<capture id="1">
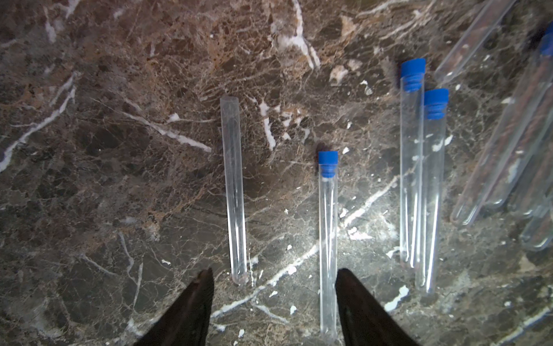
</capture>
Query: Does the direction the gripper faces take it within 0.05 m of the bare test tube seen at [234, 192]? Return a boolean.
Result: True
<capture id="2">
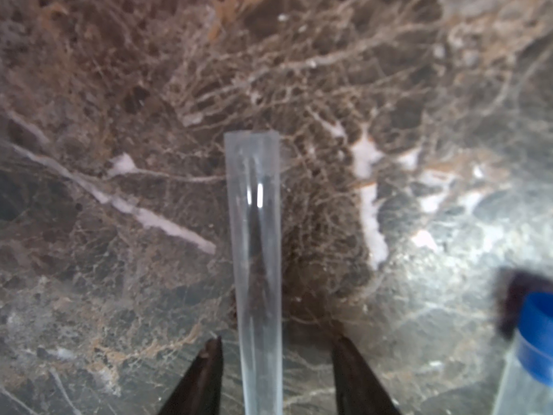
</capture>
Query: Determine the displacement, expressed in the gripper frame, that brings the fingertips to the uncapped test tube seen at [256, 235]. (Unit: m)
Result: Left: 0.006 m, then up: 0.037 m, then forward: 0.013 m
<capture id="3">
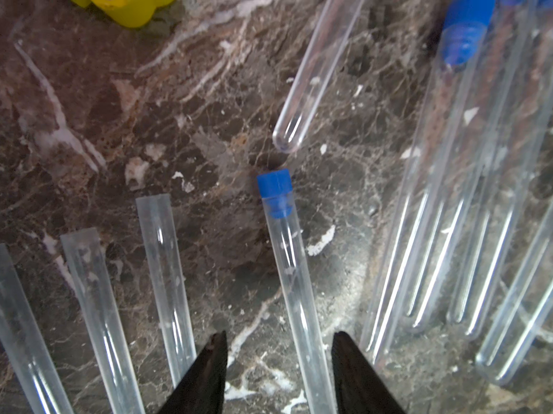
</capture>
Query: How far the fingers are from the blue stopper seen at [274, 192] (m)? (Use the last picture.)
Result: 0.058 m
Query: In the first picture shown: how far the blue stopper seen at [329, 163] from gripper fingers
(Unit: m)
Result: 0.092 m
